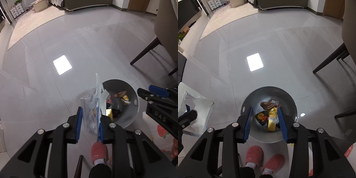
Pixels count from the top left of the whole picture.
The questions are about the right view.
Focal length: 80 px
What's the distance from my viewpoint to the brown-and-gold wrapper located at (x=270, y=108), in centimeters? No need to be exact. 51cm.
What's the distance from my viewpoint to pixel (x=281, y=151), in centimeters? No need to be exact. 47cm.
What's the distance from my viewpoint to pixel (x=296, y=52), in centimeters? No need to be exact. 68cm.
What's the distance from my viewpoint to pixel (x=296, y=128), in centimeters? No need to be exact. 7cm.
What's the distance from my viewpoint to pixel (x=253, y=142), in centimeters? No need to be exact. 51cm.
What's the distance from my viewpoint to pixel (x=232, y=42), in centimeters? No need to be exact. 82cm.
